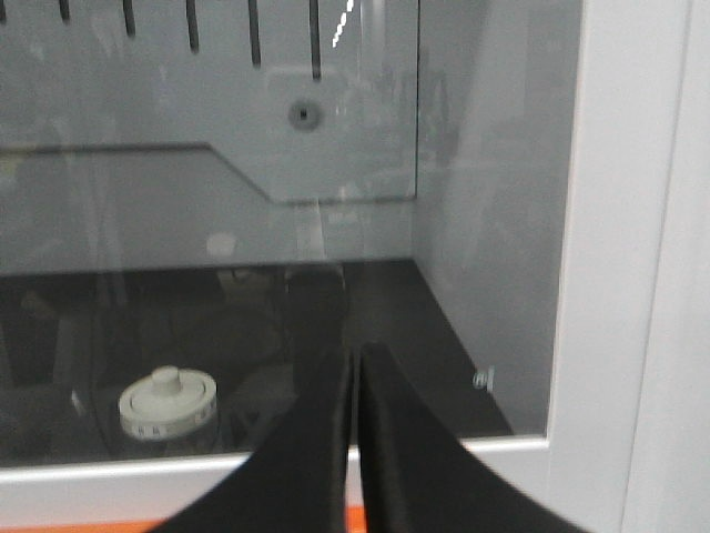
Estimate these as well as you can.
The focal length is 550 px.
The lid — how much sideways and how much up or down to line up, in inches? Tell me briefly.
Answer:
Needs 6.0 in left and 8.3 in down to point at the lid.
tcp to the lid along the approach axis, how far
Answer in inches. Tell me briefly.
Answer:
Approx. 10.9 in.
